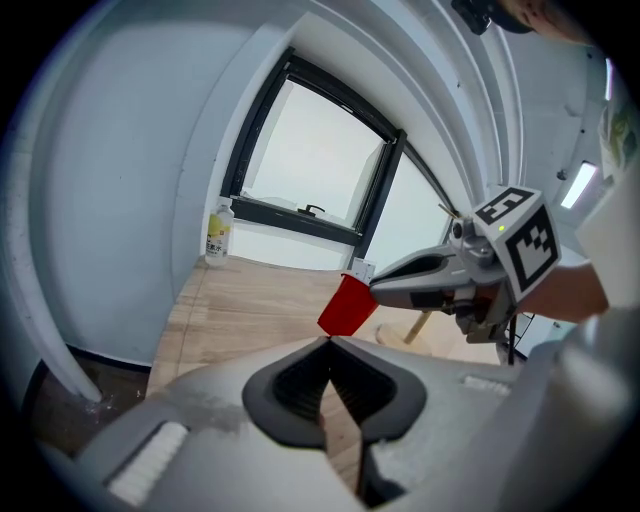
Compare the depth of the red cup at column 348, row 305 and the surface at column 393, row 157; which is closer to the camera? The red cup at column 348, row 305
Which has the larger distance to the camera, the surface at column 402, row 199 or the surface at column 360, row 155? The surface at column 402, row 199
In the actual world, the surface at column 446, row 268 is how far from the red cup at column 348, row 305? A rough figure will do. 5 in
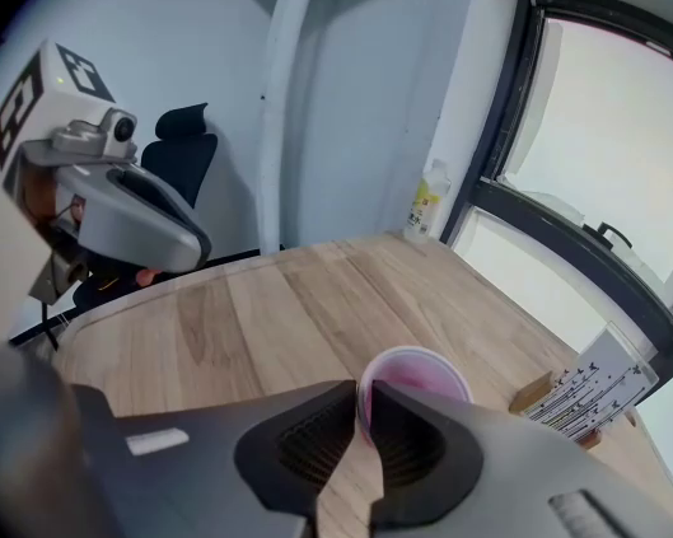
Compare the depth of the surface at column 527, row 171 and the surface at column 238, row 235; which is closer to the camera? The surface at column 527, row 171
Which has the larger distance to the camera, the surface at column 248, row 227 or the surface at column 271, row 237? The surface at column 248, row 227
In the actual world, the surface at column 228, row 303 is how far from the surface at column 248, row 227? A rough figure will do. 51 in
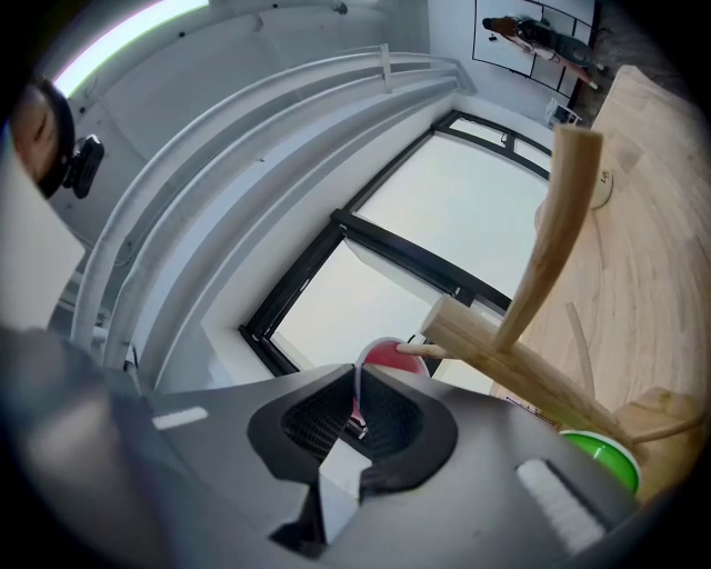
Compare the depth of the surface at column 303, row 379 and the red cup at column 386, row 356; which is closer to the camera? The surface at column 303, row 379
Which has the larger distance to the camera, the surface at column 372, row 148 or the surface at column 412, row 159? The surface at column 412, row 159
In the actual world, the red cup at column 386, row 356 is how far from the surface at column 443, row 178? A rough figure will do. 57 in
